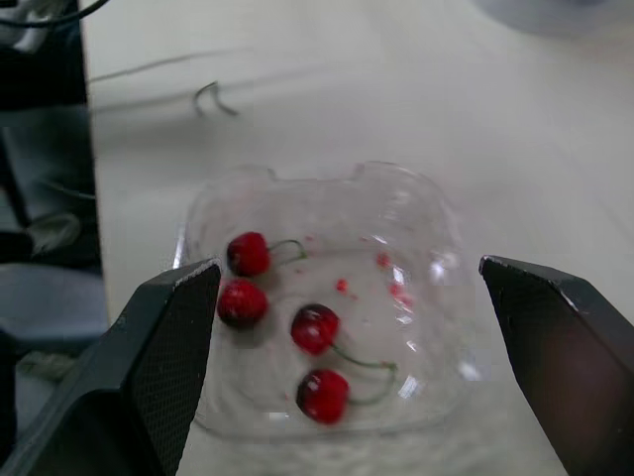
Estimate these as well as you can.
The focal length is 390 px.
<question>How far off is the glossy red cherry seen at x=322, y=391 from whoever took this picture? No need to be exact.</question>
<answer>23 cm</answer>
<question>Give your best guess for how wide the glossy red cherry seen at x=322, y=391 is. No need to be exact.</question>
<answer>3 cm</answer>
